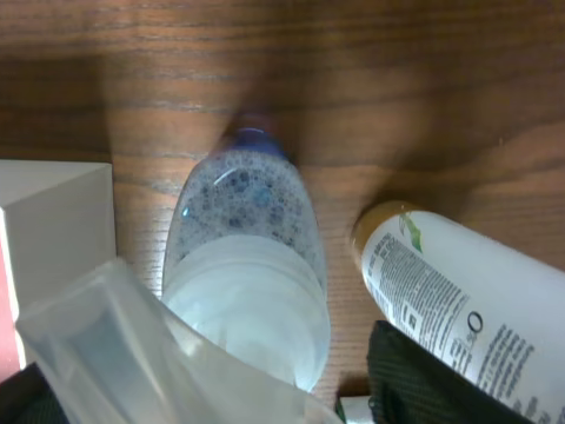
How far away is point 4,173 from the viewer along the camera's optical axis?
6.11 inches

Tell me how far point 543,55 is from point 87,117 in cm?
22.9

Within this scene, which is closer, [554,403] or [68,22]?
[554,403]

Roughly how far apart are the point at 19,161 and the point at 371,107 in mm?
184

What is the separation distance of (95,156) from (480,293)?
0.596 ft

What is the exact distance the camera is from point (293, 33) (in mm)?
186

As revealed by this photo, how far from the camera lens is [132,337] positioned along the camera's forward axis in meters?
0.068

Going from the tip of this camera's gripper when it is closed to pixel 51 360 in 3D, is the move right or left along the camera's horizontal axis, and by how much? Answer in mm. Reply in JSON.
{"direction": "left", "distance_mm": 29}

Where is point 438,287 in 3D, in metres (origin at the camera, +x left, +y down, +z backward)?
(-0.049, 0.024, -0.127)

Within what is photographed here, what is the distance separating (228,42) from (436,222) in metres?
0.126

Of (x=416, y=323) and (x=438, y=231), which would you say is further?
(x=438, y=231)

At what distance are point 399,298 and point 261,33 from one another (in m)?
0.136

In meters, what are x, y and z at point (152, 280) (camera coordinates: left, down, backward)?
(0.075, 0.040, -0.213)

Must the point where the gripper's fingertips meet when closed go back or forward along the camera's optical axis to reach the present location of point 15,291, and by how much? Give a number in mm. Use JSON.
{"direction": "forward", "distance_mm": 18}

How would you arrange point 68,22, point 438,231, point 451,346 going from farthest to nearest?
point 68,22, point 438,231, point 451,346

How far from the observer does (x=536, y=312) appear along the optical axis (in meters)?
0.099

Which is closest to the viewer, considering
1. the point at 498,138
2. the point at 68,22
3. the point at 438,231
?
the point at 438,231

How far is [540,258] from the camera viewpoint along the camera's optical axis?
228 millimetres

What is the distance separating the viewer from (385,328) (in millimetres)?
89

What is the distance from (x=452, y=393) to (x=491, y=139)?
0.582ft

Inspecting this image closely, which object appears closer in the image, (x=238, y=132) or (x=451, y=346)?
(x=451, y=346)

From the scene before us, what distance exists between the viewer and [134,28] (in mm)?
179

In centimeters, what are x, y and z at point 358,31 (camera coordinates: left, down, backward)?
(-3.6, -8.8, -18.8)

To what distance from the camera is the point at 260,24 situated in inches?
7.23

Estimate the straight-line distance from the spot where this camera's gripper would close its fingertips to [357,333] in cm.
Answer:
15.3

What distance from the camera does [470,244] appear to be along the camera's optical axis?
138mm

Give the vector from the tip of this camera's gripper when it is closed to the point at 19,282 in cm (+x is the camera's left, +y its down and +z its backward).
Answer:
(7.4, -1.2, -2.0)
